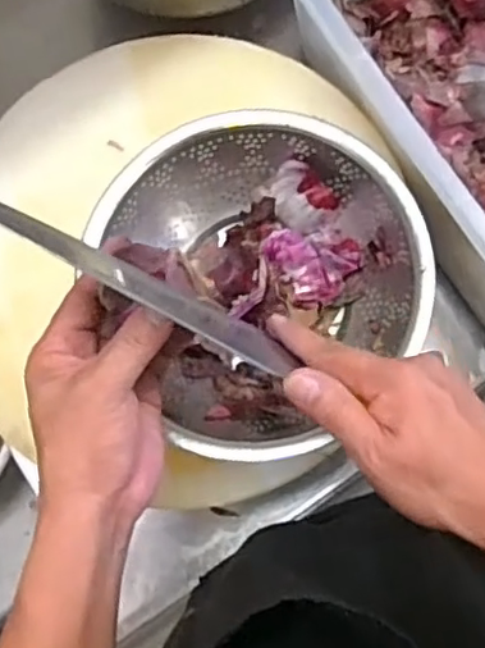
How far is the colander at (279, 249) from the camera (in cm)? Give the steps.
Opposite edges: (184, 124), (327, 444)
True size: about 24.5 cm
Apparent size = sqrt((327 - 184)^2 + (444 - 124)^2) = 350 px
Focal length: about 770 px
Depth = focal length * true size / apparent size = 770 * 24.5 / 350 = 53.9 cm
